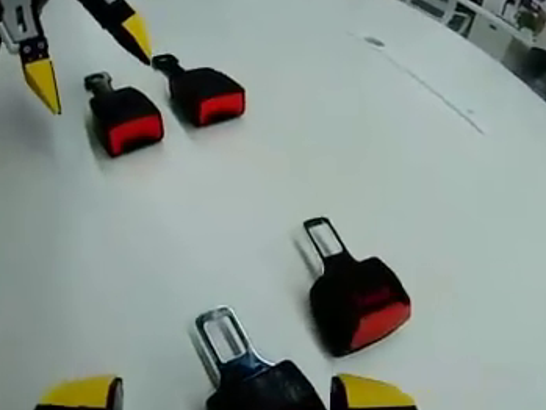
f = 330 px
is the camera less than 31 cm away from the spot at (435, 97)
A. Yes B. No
B. No
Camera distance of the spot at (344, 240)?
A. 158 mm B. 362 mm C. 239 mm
C. 239 mm
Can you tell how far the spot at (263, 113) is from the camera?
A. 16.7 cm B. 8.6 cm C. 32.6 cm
C. 32.6 cm
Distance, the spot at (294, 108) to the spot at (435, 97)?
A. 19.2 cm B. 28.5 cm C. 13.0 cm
B. 28.5 cm
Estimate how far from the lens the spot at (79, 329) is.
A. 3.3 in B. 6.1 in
B. 6.1 in
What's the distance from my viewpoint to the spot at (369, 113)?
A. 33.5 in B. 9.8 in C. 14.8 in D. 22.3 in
C. 14.8 in
